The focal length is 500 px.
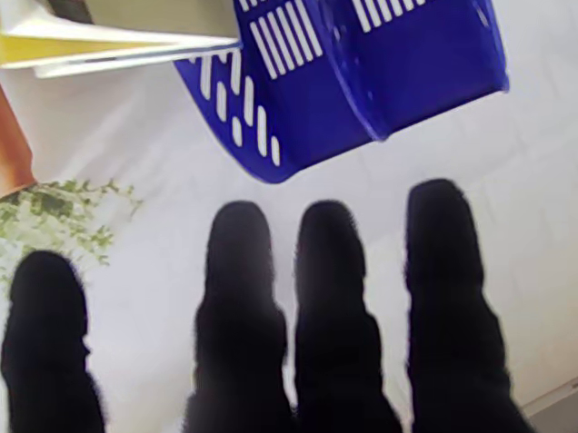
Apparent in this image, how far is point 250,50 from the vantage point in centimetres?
39.0

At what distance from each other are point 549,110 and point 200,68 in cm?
39.0

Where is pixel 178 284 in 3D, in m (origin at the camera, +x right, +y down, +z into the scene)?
(-0.119, 0.073, 0.523)

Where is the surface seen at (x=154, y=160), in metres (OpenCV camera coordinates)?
(-0.142, -0.058, 0.514)

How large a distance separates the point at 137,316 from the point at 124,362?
0.052m

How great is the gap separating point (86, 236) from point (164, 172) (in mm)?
105

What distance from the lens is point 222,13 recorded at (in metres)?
0.270

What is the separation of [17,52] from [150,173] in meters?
0.352

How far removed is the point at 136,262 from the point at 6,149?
0.172 meters

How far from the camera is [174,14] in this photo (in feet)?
0.742

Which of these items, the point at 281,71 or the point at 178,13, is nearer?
the point at 178,13

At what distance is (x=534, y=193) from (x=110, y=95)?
456 millimetres

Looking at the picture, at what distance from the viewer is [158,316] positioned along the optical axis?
521mm

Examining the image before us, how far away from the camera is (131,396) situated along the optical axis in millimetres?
516

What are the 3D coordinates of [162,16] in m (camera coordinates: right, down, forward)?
(-0.056, -0.087, 0.217)

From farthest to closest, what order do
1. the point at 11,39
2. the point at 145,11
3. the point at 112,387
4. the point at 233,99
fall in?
the point at 112,387 > the point at 233,99 > the point at 145,11 > the point at 11,39

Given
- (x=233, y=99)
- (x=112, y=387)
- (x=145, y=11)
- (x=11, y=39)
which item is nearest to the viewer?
(x=11, y=39)

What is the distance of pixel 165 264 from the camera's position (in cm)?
52.0

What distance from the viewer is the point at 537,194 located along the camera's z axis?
539mm

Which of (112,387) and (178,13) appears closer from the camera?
(178,13)

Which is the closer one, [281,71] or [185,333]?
[281,71]

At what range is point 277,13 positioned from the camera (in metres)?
0.386

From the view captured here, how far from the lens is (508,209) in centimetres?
53.7
